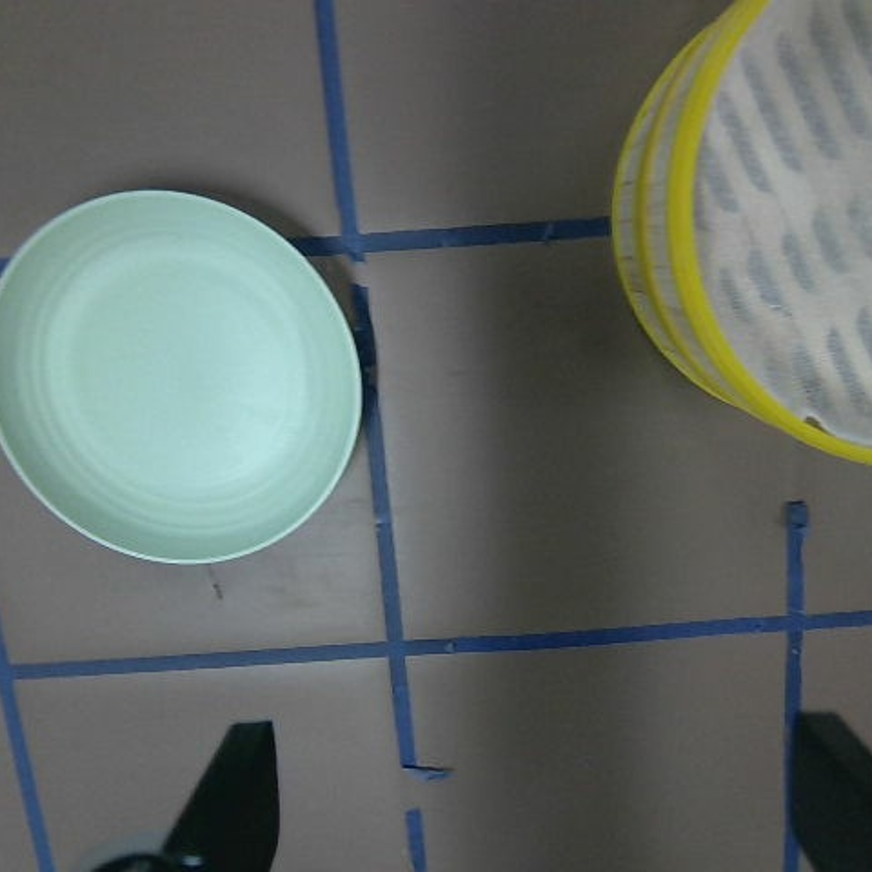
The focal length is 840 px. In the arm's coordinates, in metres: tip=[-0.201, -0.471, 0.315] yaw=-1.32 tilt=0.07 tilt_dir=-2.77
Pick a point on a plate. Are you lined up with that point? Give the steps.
Plate: at (173, 373)
Spot straight below the gripper: (482, 435)
Offset right in the image ≈ -0.170 m
Offset up in the image ≈ 0.041 m
Image right, in the arm's axes = (cos(yaw), sin(yaw)) = (cos(-1.32), sin(-1.32)) = (0.248, -0.969)
Image up, in the arm's axes = (-sin(yaw), cos(yaw)) = (0.969, 0.248)
Move = offset right * image right + offset up * image up = -0.170 * (0.248, -0.969) + 0.041 * (0.969, 0.248) = (-0.002, 0.175) m
Target = tip + move = (-0.201, -0.471) + (-0.002, 0.175) = (-0.203, -0.296) m
Length of the move = sqrt((-0.002)^2 + 0.175^2) = 0.175 m
Lined up (within 0.02 m)? 0.175 >= 0.02, so no
